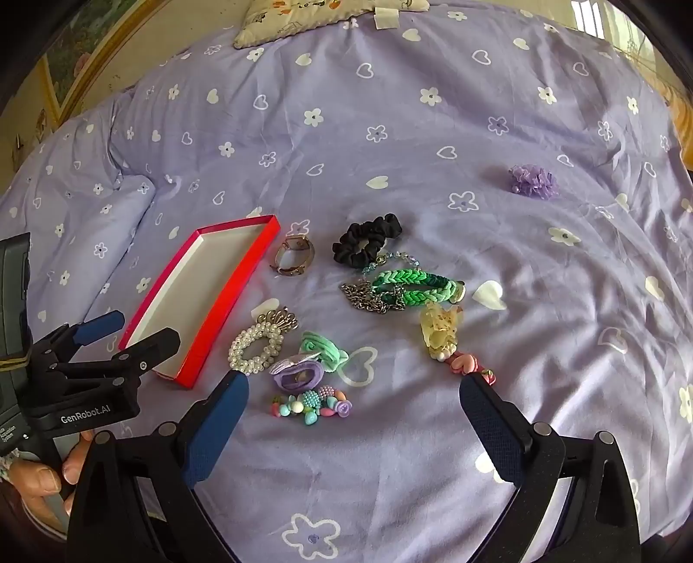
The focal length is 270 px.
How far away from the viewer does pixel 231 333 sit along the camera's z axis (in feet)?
0.95

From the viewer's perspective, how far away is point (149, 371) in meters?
0.29

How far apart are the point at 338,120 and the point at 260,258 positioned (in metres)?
0.34

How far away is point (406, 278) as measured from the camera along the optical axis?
0.26 meters

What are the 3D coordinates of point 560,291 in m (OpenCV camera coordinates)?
(0.205, -0.006, 0.205)

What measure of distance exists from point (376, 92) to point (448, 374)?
0.53 meters

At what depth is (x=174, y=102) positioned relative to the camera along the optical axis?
43.4 cm

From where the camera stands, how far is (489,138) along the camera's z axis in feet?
1.27

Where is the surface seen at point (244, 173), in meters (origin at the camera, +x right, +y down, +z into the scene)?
(-0.245, -0.286, 0.531)

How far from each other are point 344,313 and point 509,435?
209mm

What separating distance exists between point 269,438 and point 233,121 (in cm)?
64.3

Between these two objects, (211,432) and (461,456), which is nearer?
(211,432)

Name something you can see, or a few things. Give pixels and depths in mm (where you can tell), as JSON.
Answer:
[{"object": "pink hair clip", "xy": [466, 366], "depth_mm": 184}, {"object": "silver chain", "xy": [368, 297]}, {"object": "patterned pillow", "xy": [302, 17]}, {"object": "green braided bracelet", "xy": [412, 287]}]

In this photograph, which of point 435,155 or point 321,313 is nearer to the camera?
point 321,313

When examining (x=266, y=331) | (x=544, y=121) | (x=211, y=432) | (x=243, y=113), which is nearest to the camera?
(x=211, y=432)

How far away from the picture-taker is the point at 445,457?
14.3 centimetres

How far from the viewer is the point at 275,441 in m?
0.18

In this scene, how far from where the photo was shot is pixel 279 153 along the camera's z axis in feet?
1.69
